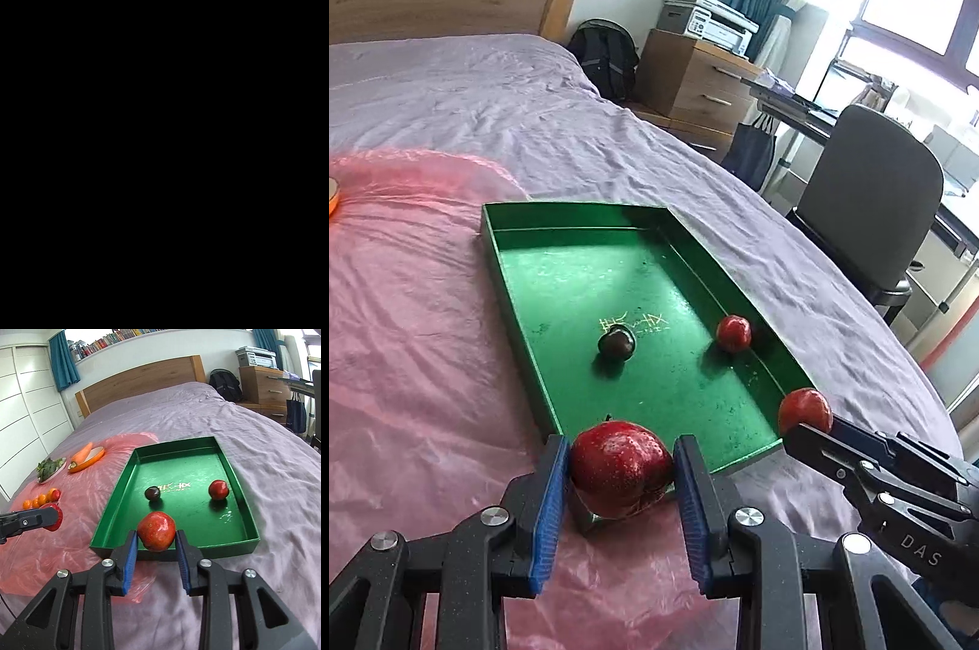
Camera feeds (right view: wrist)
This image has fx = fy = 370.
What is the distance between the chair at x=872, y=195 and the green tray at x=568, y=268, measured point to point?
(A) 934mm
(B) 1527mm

A

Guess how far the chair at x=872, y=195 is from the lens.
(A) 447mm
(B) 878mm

B

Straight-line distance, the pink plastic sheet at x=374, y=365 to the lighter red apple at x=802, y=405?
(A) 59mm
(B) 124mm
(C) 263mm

C

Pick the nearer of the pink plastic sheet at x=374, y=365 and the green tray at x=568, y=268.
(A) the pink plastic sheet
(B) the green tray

A

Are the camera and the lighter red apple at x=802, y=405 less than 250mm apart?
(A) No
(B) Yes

B

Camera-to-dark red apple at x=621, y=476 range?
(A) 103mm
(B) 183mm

A

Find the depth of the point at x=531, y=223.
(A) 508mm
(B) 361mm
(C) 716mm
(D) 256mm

B

